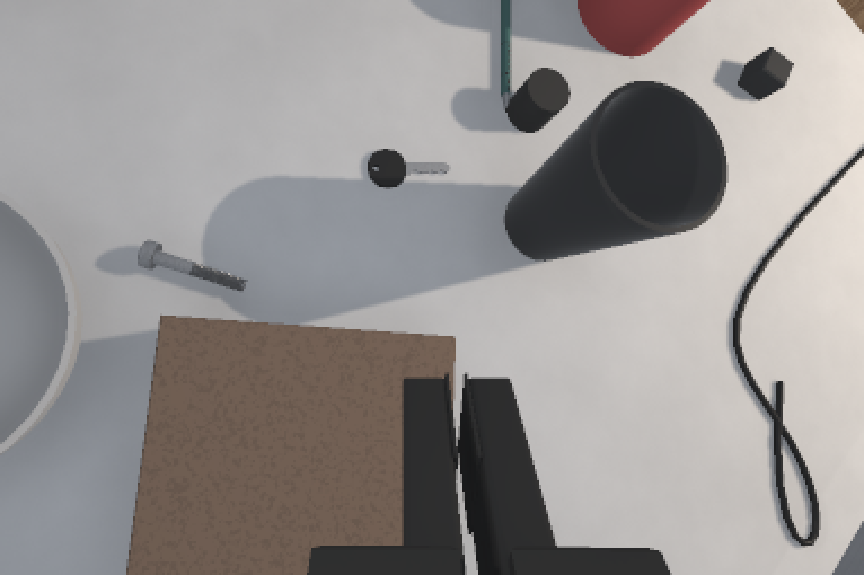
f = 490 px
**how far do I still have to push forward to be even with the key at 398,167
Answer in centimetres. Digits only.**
24.0

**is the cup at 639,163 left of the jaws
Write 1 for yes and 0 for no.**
0

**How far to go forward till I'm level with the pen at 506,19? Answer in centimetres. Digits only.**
32.9

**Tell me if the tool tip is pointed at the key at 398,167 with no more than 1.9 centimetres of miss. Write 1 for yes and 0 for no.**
0

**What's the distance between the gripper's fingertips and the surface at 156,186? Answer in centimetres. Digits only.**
25.2

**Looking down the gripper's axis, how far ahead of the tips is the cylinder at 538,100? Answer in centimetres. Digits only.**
26.5

